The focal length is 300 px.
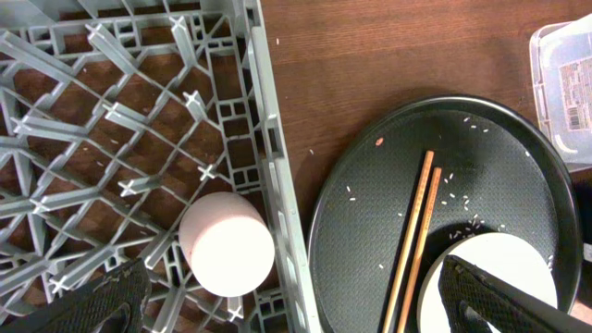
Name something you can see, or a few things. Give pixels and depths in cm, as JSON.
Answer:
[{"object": "pink cup", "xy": [227, 242], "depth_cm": 20.5}, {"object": "round tray", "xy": [370, 213], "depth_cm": 33.5}]

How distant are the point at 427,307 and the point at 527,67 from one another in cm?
33.0

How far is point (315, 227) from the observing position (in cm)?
30.7

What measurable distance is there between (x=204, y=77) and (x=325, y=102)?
12.7cm

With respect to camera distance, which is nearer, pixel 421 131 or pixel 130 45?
pixel 130 45

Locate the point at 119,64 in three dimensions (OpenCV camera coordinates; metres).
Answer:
(-0.146, -0.085, 0.246)

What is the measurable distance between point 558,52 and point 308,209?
356mm

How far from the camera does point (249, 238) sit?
0.688 ft

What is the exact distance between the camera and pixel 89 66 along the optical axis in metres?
0.277

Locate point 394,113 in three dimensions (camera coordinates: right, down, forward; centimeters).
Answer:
(10.7, -5.9, 32.6)

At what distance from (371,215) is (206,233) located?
0.645 feet

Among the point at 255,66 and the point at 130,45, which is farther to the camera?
the point at 130,45

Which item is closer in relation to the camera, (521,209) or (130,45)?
(130,45)

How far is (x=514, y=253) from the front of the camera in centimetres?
35.5

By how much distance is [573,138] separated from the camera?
354 millimetres

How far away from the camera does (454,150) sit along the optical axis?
35.8 cm

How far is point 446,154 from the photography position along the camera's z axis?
356mm

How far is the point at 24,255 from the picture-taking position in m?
0.255
